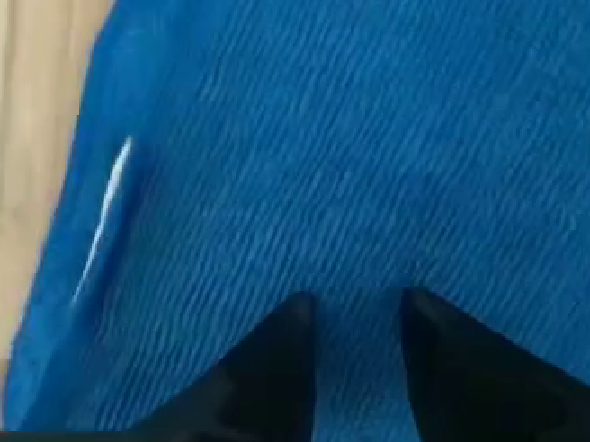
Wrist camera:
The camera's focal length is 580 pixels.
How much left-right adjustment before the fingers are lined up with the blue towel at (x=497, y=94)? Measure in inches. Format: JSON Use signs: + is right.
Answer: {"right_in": 1.0}
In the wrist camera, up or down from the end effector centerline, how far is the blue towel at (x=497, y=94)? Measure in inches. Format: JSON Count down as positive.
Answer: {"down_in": -1.6}
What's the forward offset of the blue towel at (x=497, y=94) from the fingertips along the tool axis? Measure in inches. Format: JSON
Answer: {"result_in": 0.3}
